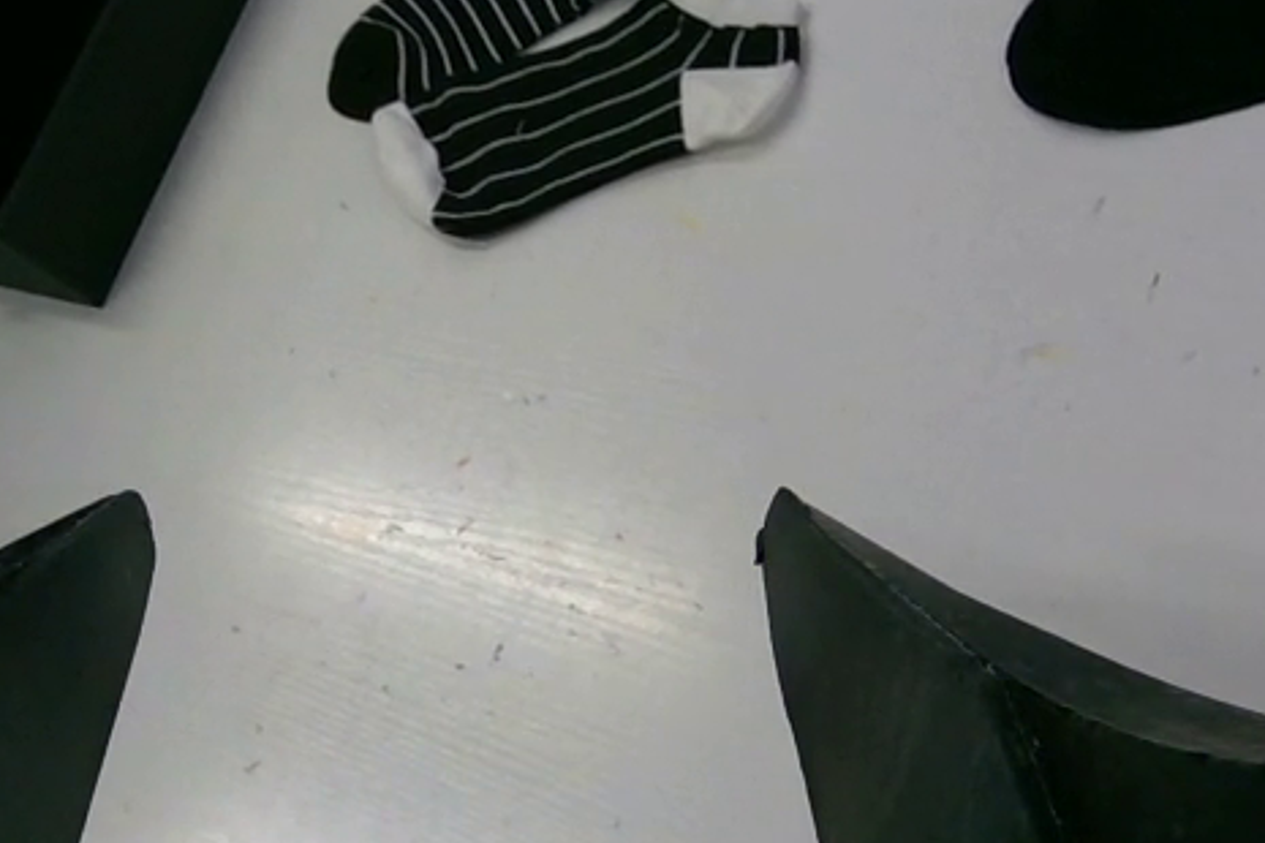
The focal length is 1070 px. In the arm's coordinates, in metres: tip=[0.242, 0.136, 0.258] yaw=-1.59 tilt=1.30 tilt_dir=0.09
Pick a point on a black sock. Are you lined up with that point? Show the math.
Black sock: at (1190, 28)
Where the gripper would land if lowered straight down: (733, 721)
Offset right in the picture ≈ 0.191 m
Offset up in the picture ≈ 0.244 m
Picture right, in the arm's axes = (cos(yaw), sin(yaw)) = (cos(-1.59), sin(-1.59)) = (-0.019, -1.000)
Picture up, in the arm's axes = (-sin(yaw), cos(yaw)) = (1.000, -0.019)
Move = offset right × picture right + offset up × picture up = 0.191 × (-0.019, -1.000) + 0.244 × (1.000, -0.019) = (0.240, -0.196) m
Target = tip + move = (0.242, 0.136) + (0.240, -0.196) = (0.482, -0.060) m
Distance to move = √(0.240² + (-0.196)²) = 0.310 m
Lined up (within 0.02 m)? 0.310 ≥ 0.02, so no
